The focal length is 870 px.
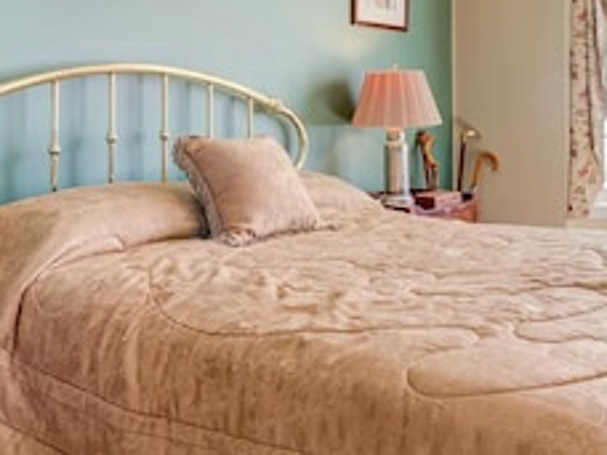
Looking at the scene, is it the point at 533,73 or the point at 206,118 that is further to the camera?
the point at 533,73

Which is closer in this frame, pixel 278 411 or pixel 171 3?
pixel 278 411

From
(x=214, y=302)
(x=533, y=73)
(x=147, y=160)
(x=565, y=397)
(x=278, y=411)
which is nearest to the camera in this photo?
(x=565, y=397)

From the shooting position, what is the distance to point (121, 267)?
2224mm

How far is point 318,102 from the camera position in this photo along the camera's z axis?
398 centimetres

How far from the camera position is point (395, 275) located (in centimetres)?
215

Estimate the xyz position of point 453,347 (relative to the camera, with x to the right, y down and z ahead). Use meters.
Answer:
(0.26, 0.20, 1.49)

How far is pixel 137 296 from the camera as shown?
200 centimetres

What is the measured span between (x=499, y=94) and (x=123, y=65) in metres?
2.22

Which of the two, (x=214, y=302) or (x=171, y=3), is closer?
(x=214, y=302)

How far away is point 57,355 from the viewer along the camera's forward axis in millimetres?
2040

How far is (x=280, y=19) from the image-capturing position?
3.75 metres

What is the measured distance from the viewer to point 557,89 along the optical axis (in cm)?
434

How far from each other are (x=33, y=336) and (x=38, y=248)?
0.84 ft

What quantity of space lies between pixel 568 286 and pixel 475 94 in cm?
289

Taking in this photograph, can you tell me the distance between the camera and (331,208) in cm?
310

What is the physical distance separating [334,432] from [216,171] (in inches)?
57.9

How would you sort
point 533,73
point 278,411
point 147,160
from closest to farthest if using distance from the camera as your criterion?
point 278,411 < point 147,160 < point 533,73

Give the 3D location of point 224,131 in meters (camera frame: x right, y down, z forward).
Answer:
(-0.31, -0.39, 3.56)

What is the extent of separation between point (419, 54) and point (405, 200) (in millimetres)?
994

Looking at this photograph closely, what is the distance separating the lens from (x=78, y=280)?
2.15 m

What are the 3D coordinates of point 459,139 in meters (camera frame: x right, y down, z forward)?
(0.87, -0.49, 4.75)

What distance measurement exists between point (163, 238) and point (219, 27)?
1.20m
